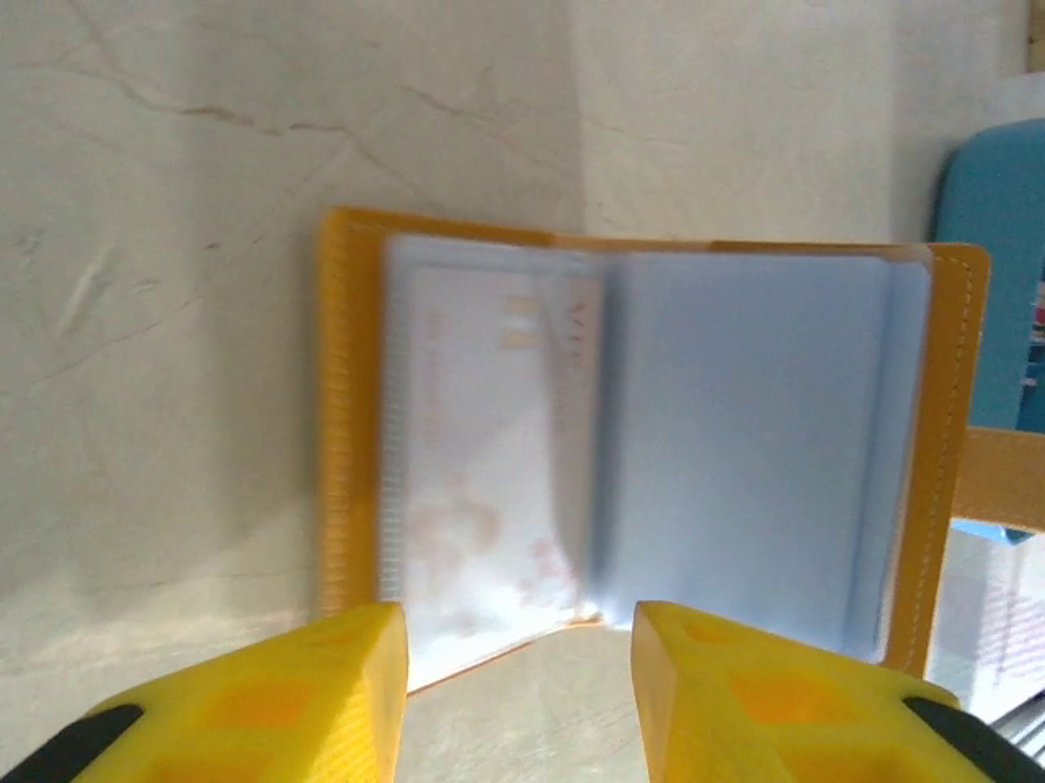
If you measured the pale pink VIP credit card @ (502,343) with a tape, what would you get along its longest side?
Probably 89 millimetres.
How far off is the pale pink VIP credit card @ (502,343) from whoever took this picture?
The depth is 138 millimetres.
